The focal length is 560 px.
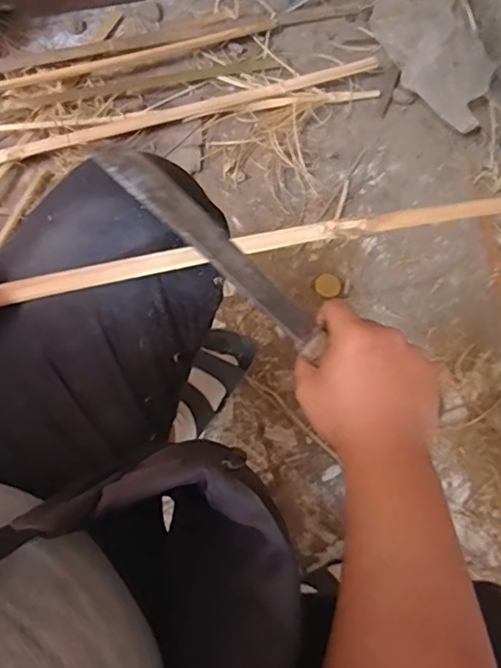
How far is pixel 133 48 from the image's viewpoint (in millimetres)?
967

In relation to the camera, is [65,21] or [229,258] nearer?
[229,258]

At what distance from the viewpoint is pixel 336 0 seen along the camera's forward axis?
3.397ft

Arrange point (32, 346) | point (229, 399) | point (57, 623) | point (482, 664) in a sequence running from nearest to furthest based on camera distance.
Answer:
point (57, 623) → point (482, 664) → point (32, 346) → point (229, 399)

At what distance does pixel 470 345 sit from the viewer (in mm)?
845

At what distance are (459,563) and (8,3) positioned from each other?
1.13 m

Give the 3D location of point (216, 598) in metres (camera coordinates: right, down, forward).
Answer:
(-0.020, 0.157, 0.350)

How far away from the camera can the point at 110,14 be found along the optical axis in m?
1.01

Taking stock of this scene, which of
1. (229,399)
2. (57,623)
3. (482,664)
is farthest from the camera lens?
(229,399)

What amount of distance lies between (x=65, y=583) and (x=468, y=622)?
0.22 m

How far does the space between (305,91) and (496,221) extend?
39.5 cm

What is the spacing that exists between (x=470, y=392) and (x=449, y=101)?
0.49m

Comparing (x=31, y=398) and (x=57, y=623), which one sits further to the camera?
(x=31, y=398)

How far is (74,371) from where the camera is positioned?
41.1 cm

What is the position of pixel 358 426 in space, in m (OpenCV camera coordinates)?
(0.071, 0.060, 0.374)

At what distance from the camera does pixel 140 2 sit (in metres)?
1.02

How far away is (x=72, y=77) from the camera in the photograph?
92.9cm

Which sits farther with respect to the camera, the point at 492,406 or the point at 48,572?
the point at 492,406

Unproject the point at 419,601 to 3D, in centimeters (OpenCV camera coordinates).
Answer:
(9.2, 14.5, 32.0)

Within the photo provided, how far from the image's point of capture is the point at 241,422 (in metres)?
0.80

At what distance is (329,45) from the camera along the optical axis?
1.01 meters

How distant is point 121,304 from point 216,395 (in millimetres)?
374

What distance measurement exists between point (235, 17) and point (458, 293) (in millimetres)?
653
